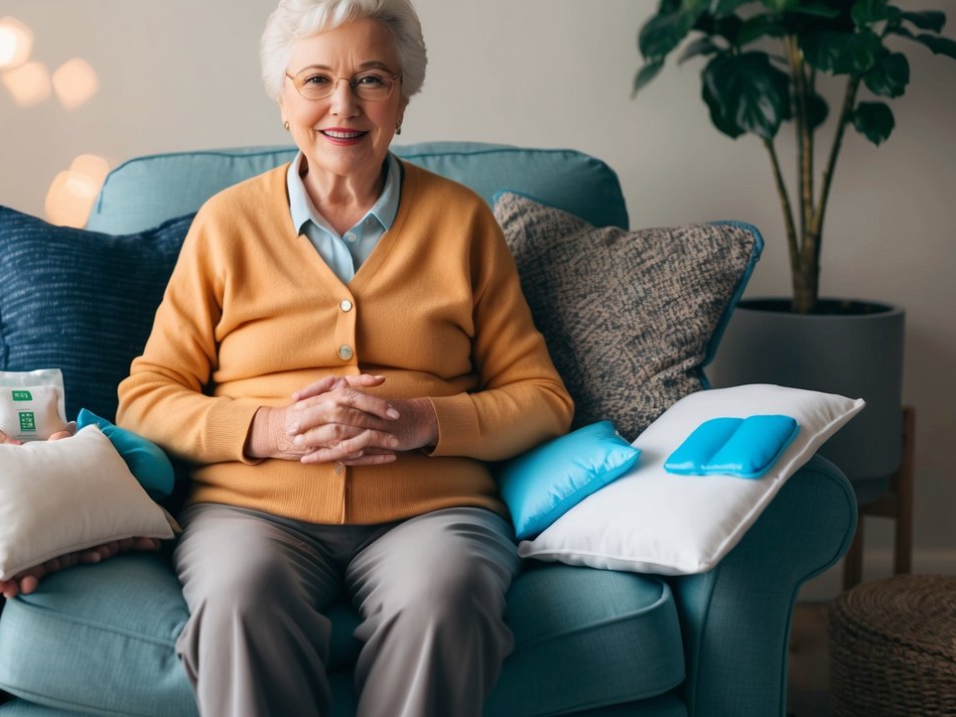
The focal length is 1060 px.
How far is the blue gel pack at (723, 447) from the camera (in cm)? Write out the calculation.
Opposite edges: (664, 467), (799, 427)
Real size: about 18.5 cm
Size in the image = sqrt((799 - 664)^2 + (467 - 427)^2) = 141 px
Distance = focal length * real size / size in the image = 1060 * 18.5 / 141 = 139.1 cm
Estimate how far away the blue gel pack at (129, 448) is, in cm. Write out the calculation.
Opposite edges: (83, 408), (173, 491)
Real size: about 17.6 cm
Size in the image = sqrt((173 - 83)^2 + (491 - 408)^2) = 122 px
Distance = focal length * real size / size in the image = 1060 * 17.6 / 122 = 152.9 cm
